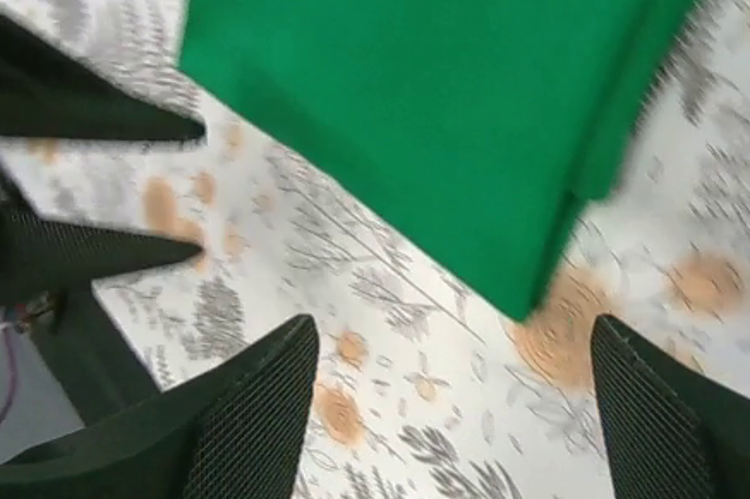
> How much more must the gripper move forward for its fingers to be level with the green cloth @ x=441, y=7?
Approximately 13.0 centimetres.
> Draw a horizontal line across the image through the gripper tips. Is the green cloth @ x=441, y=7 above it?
Yes.
